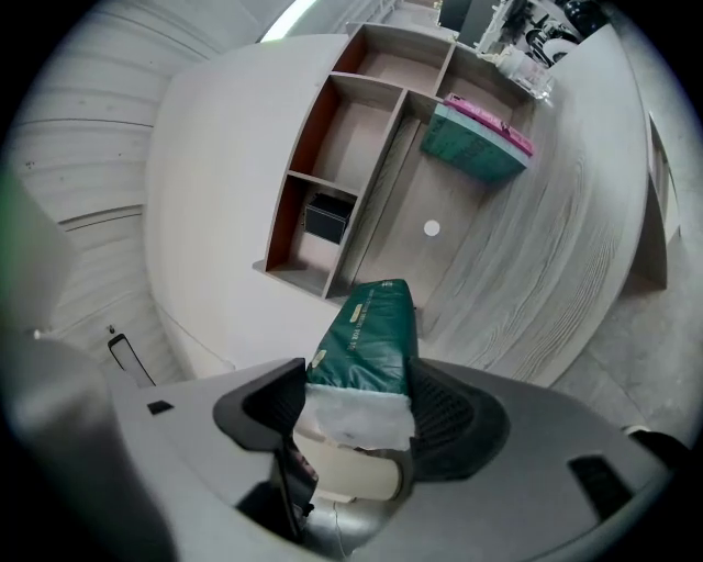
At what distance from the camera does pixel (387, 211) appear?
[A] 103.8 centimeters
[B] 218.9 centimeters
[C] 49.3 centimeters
C
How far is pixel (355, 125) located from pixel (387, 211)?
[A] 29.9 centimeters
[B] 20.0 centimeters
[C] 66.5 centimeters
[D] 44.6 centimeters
A
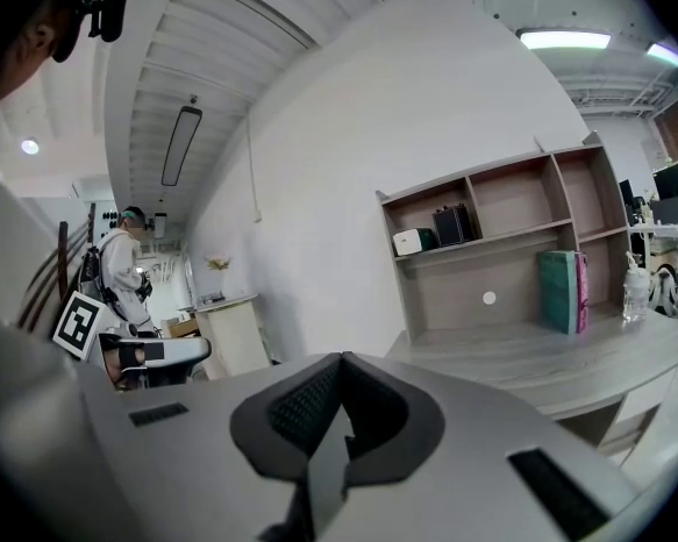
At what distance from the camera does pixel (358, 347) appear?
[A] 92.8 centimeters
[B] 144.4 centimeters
A
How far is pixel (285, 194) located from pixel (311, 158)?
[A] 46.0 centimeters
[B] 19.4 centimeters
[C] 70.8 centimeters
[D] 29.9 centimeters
D
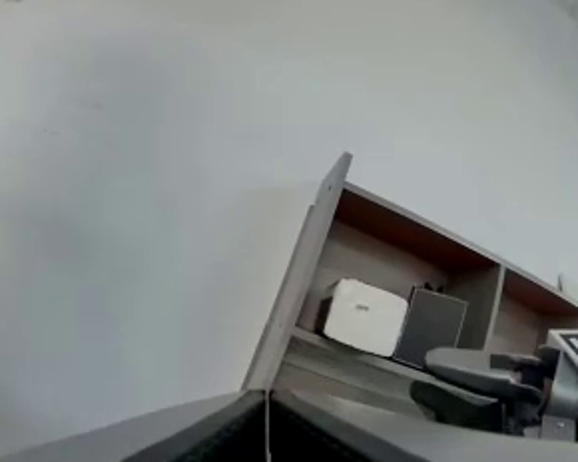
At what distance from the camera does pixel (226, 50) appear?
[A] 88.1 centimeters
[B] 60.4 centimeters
B
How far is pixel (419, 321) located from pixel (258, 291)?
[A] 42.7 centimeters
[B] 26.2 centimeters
B
